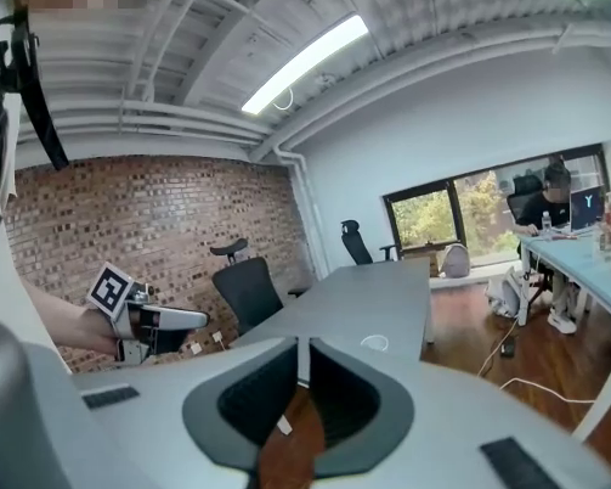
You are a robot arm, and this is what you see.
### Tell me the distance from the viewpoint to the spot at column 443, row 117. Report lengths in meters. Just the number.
1.67

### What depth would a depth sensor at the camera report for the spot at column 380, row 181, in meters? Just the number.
2.32

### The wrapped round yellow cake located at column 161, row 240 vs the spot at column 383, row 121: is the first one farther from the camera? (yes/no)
not in this picture

